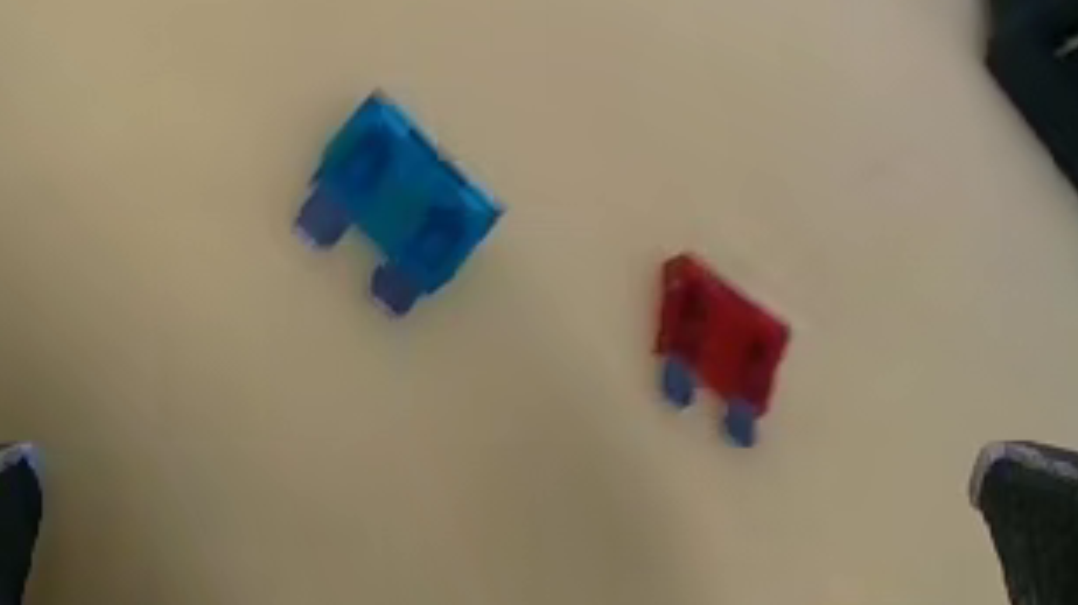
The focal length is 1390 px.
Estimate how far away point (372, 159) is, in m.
0.132
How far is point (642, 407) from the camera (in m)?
0.151
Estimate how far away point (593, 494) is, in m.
0.141
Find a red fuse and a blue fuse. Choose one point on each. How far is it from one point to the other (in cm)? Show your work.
Red fuse: at (719, 340), depth ≈ 15.6 cm
Blue fuse: at (386, 183), depth ≈ 13.2 cm
Gap across the image ≈ 4.0 cm
Depth gap = 15.6 − 13.2 = 2.4 cm
Distance = √(gap across the image² + depth gap²) = √(4.0² + 2.4²) = 4.7 cm
